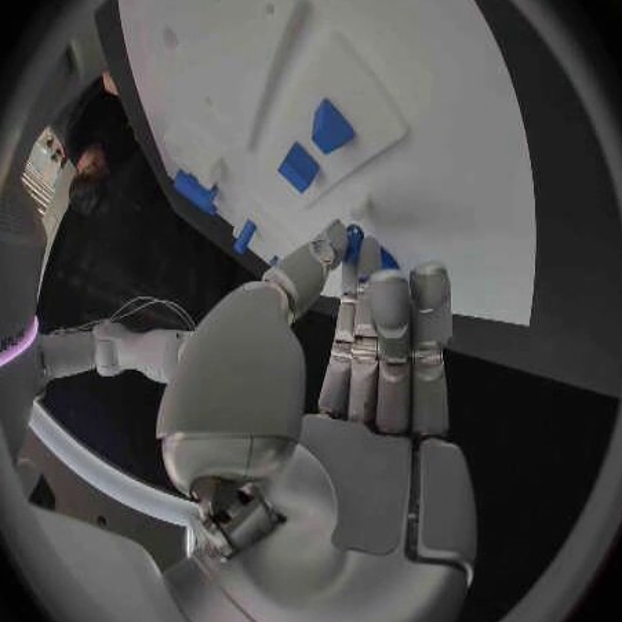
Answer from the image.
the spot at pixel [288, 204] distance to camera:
17.4 cm
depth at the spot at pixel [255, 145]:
12.6 cm
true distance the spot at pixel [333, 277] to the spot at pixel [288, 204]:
13.4 cm
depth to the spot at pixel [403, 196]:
10.2 cm
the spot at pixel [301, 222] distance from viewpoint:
19.7 cm
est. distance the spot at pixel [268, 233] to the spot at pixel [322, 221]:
9.5 cm
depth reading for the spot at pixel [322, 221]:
17.7 cm
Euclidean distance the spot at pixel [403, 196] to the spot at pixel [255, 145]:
11.8 cm
